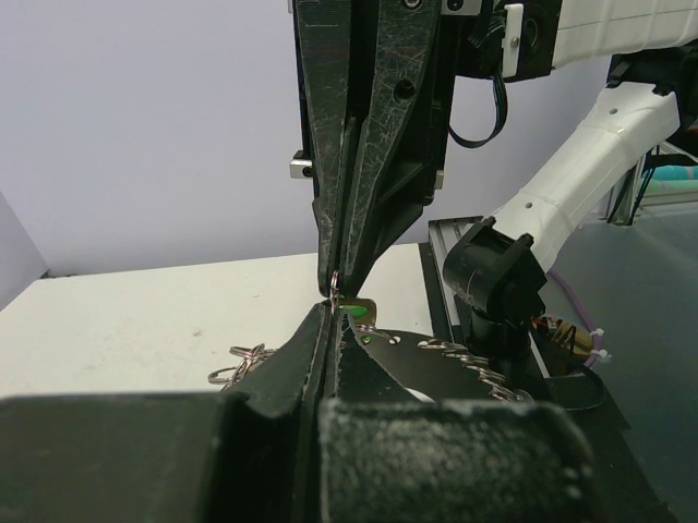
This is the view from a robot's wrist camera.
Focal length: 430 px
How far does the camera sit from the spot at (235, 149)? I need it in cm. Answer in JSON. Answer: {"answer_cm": 68.1}
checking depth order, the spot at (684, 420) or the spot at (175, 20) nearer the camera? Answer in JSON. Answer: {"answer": "spot at (684, 420)"}
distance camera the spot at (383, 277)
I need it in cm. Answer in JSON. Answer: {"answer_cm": 64.1}
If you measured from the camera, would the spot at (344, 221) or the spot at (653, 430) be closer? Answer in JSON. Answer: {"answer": "spot at (344, 221)"}
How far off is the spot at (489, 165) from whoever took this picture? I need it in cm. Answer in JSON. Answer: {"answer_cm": 68.1}
